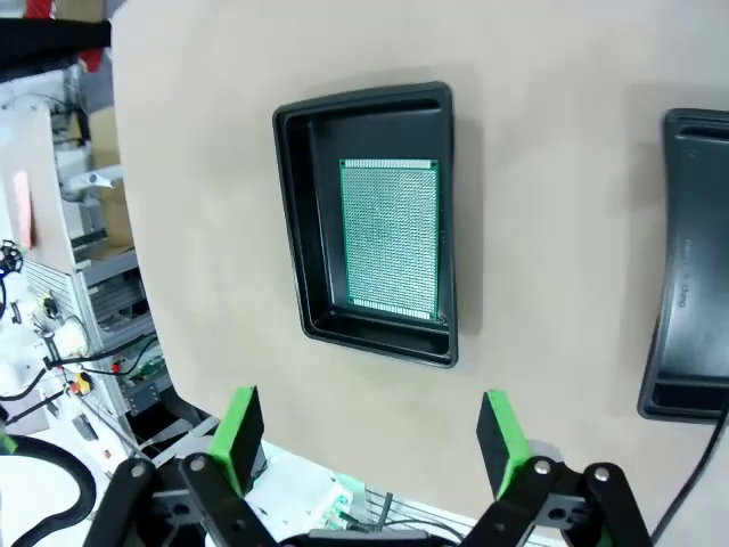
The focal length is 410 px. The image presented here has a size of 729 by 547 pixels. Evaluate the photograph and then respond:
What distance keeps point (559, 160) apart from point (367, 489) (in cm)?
61.1

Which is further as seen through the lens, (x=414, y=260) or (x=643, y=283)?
(x=414, y=260)

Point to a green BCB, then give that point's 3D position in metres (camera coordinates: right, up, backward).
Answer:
(390, 238), at (0.018, 0.034, -0.303)

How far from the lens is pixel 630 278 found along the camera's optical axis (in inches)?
8.77

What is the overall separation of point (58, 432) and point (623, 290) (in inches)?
121.25

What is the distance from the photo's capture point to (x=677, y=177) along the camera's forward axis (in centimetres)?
16.6

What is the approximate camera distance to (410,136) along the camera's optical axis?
26.5 centimetres

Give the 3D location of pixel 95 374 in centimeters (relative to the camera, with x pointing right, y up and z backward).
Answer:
(-104.8, -35.2, -131.5)

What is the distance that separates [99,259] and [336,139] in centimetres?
162.1

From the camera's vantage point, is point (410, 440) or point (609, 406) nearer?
point (609, 406)

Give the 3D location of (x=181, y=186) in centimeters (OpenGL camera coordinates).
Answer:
(-20.5, 10.8, -41.5)

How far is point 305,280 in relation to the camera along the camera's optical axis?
1.079 ft

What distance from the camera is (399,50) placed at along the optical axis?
0.817 ft

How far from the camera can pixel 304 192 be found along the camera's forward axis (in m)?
0.312

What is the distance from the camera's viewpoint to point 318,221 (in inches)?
12.90

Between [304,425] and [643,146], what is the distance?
1.370 feet

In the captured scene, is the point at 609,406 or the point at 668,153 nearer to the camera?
the point at 668,153

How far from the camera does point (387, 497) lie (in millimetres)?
553
